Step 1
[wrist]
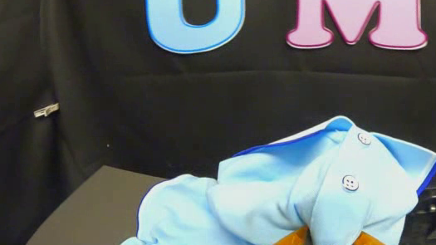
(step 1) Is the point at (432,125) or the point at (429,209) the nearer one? The point at (429,209).
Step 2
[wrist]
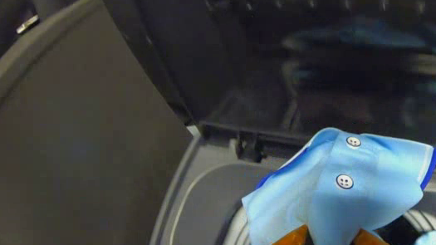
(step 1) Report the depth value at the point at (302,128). 29.7 inches.
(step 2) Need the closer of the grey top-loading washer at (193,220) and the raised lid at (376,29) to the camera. The raised lid.
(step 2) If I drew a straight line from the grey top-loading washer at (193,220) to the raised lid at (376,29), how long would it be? 11.2 inches.
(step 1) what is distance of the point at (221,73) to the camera 29.5 inches.
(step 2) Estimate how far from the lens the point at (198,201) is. 12.1 inches.
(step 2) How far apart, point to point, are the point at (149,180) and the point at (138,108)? 3.7 inches.
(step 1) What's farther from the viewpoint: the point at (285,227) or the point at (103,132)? The point at (103,132).
